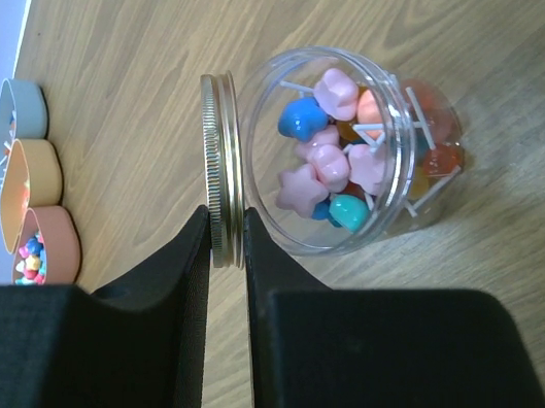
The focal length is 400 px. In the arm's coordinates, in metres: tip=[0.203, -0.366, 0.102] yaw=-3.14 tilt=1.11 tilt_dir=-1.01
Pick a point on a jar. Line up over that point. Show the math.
Jar: at (414, 181)
Spot straight below the gripper: (320, 204)
Error right in the picture ≈ 0.038 m
Error up in the picture ≈ 0.011 m
Picture right, in the arm's axes = (cos(yaw), sin(yaw)) = (cos(-3.14), sin(-3.14)) = (-1.000, -0.002)
Picture up, in the arm's axes = (-sin(yaw), cos(yaw)) = (0.002, -1.000)
Move = error right × picture right + error up × picture up = 0.038 × (-1.000, -0.002) + 0.011 × (0.002, -1.000) = (-0.038, -0.011) m
Target = tip + move = (0.203, -0.366) + (-0.038, -0.011) = (0.165, -0.377) m
Length of the move = √((-0.038)² + (-0.011)²) = 0.040 m
Lined up already (within 0.02 m)? 0.040 ≥ 0.02, so no
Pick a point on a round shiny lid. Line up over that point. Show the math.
Round shiny lid: at (223, 153)
Spot straight below the gripper: (320, 204)
Error right in the picture ≈ 0.009 m (measured in the arm's xy plane; from this camera angle, the point appears left of the landing spot)
Error up in the picture ≈ 0.023 m
Picture right, in the arm's axes = (cos(yaw), sin(yaw)) = (cos(-3.14), sin(-3.14)) = (-1.000, -0.002)
Picture up, in the arm's axes = (-sin(yaw), cos(yaw)) = (0.002, -1.000)
Move = error right × picture right + error up × picture up = 0.009 × (-1.000, -0.002) + 0.023 × (0.002, -1.000) = (-0.009, -0.023) m
Target = tip + move = (0.203, -0.366) + (-0.009, -0.023) = (0.194, -0.389) m
Length of the move = √((-0.009)² + (-0.023)²) = 0.025 m
Lined up already (within 0.02 m)? 0.025 ≥ 0.02, so no
